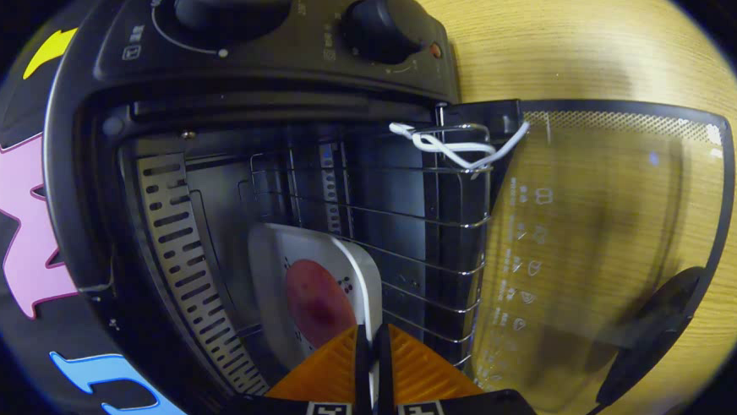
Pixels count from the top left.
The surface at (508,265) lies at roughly 14.2 centimeters from the camera.
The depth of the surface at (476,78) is 13.6 centimeters.
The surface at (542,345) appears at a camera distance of 12.9 centimeters.
